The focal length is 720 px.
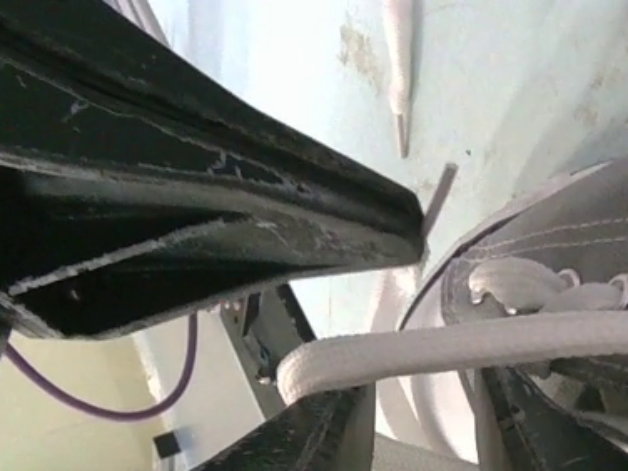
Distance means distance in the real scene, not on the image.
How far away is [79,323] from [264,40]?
0.23 meters

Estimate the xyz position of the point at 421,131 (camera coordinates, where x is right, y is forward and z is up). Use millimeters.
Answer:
(38, 251, 36)

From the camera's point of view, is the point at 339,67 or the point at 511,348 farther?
the point at 339,67

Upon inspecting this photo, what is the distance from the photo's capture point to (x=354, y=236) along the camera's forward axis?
141 millimetres

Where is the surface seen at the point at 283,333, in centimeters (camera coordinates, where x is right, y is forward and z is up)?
(-1.7, 43.2, -5.8)

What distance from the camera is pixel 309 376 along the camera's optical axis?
10.7 cm

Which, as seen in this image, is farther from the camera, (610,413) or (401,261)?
(401,261)

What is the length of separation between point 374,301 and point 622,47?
173mm

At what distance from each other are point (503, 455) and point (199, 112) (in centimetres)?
7.9

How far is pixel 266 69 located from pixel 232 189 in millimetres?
251

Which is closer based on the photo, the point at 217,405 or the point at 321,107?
the point at 321,107

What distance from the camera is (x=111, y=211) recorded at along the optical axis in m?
0.15

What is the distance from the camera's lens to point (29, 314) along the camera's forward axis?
0.504 feet

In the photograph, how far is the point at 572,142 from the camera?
7.24 inches

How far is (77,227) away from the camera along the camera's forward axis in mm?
148

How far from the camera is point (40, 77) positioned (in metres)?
0.12

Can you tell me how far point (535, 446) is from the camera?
83mm
